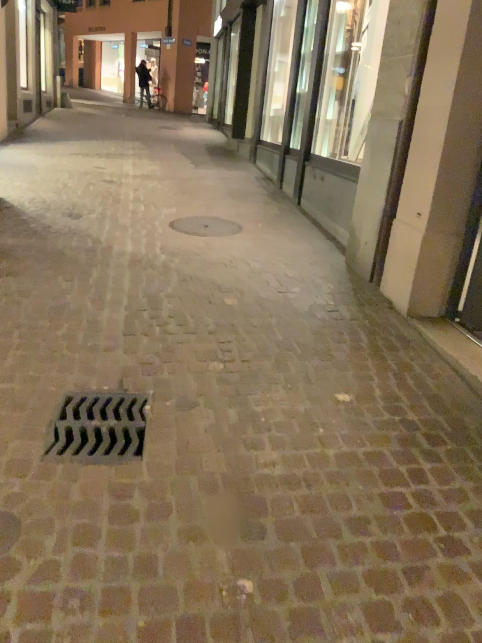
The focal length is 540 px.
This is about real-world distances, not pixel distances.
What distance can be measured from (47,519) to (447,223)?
8.91 ft

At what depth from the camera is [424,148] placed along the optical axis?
132 inches

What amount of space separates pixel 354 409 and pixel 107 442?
1.07 meters

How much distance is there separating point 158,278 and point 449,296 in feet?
6.35

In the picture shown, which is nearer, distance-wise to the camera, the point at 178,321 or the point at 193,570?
the point at 193,570

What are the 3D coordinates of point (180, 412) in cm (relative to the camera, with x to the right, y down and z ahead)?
(-26, 42, 233)

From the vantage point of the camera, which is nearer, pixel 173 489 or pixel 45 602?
pixel 45 602

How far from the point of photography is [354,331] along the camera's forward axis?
10.4ft

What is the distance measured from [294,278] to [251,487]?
88.6 inches

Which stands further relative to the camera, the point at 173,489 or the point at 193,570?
the point at 173,489

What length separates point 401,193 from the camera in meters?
3.60

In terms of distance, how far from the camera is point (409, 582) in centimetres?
157

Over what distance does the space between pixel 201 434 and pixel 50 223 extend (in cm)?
320

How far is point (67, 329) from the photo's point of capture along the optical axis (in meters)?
2.94

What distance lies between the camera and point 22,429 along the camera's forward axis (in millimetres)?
2107

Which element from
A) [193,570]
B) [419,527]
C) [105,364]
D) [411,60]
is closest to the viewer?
[193,570]

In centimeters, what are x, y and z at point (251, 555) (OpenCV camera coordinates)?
(3, 73, 162)

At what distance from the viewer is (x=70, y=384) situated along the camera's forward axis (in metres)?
2.46

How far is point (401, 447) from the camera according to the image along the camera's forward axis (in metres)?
2.16

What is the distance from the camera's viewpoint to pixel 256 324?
3182 millimetres

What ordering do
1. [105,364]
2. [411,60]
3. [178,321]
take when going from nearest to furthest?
1. [105,364]
2. [178,321]
3. [411,60]

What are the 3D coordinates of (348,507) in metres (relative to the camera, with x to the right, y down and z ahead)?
(0.37, 0.66, 1.84)

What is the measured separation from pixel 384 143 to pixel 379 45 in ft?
2.57
